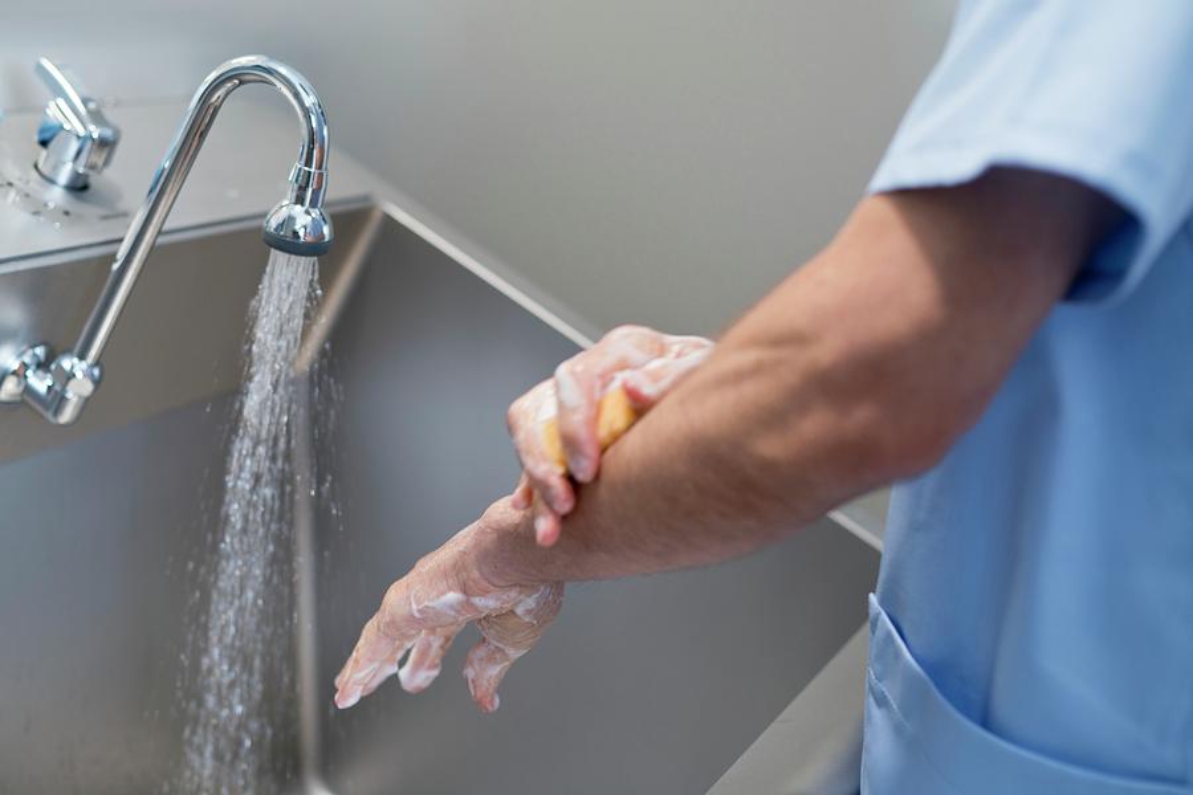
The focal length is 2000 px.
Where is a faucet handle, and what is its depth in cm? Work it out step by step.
Pixel: (72, 131)
Edge pixels: (48, 58), (84, 187)
Apparent size = √((84 − 48)² + (187 − 58)²) = 134 px
Real size ≈ 9.5 cm
Depth = focal length × real size ÷ apparent size = 2000 × 9.5 ÷ 134 = 141.8 cm
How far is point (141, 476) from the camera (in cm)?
150.9
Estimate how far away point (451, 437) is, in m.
1.603
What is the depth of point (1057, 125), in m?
0.763
